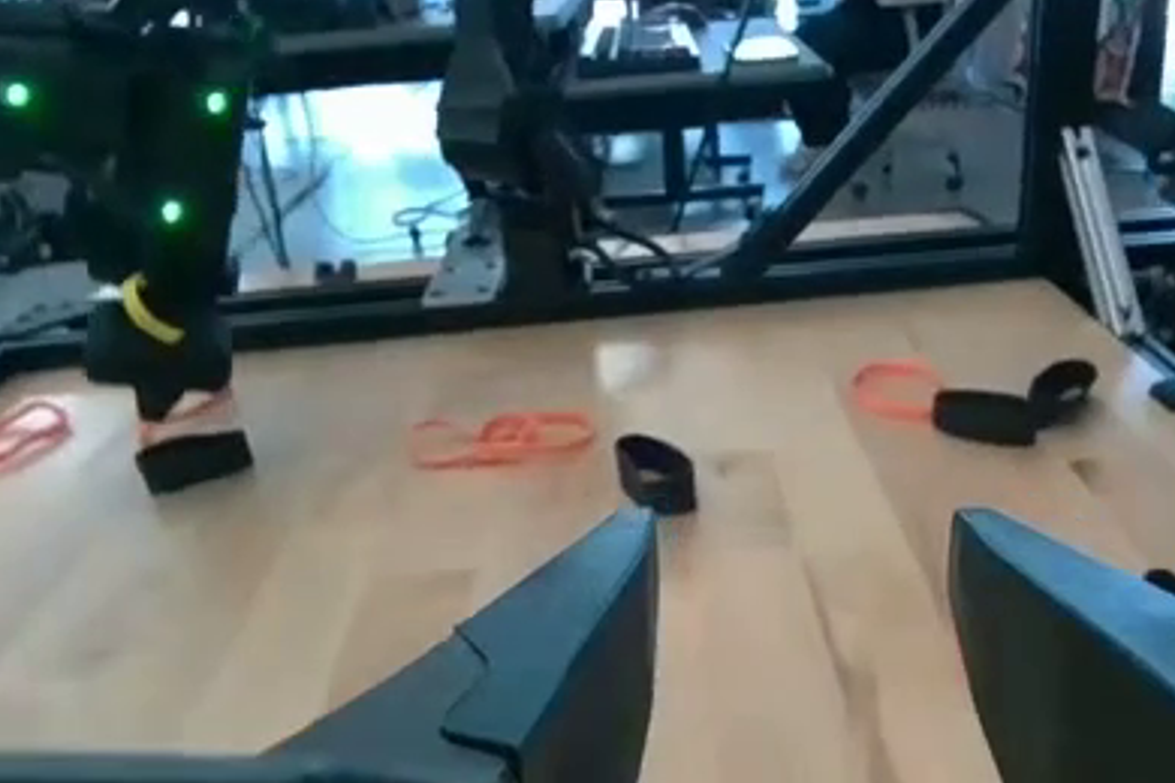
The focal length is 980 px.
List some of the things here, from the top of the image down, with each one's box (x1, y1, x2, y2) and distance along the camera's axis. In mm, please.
1. orange rubber band: [850, 358, 943, 422], 569 mm
2. black velcro strap: [1027, 358, 1100, 428], 514 mm
3. black velcro strap: [931, 388, 1039, 446], 498 mm
4. orange rubber band: [410, 413, 597, 470], 533 mm
5. black velcro strap: [615, 434, 699, 515], 477 mm

